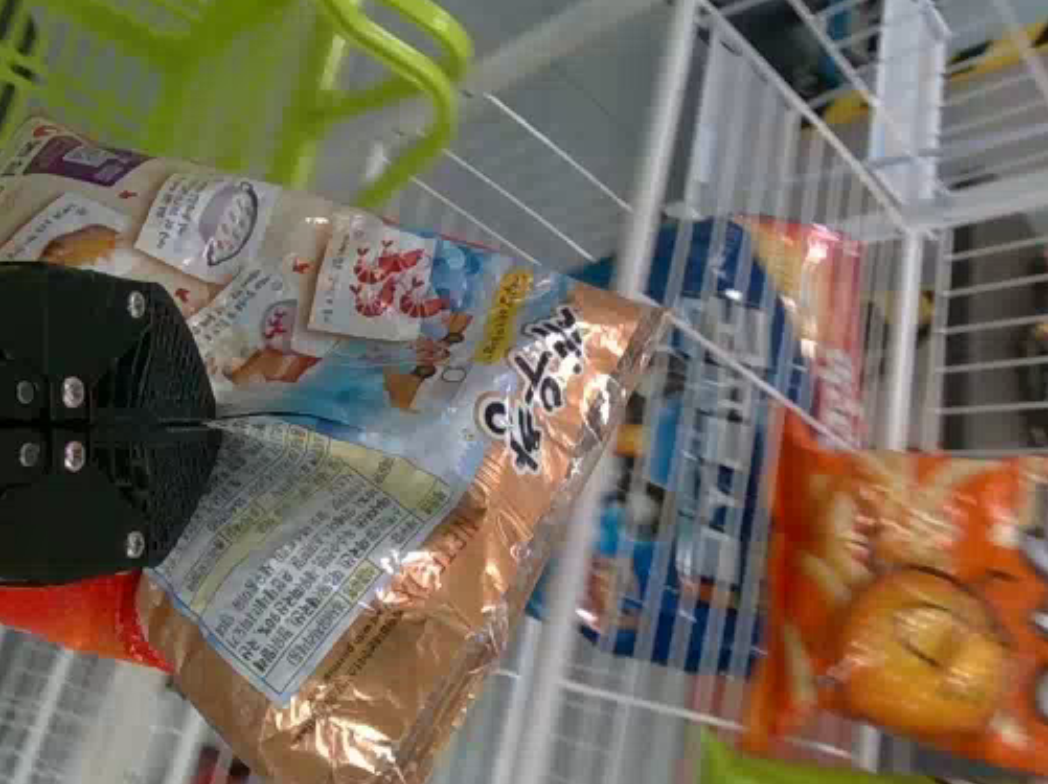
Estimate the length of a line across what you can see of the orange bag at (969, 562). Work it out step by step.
True size ≈ 12.8 cm
Endpoints: (950, 749), (980, 460)
Apparent size = √((980 - 950)² + (749 - 460)²) = 291 px
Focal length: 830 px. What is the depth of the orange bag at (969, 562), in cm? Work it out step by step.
Distance from the camera = focal length × true size / apparent size = 830 × 12.8 / 291 = 36.5 cm
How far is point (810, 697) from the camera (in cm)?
36.1
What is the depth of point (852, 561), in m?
0.370
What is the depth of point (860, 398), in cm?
49.9
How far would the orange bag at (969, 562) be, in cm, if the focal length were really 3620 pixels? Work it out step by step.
Distance from the camera = focal length × true size / apparent size = 3620 × 12.8 / 291 = 159.2 cm
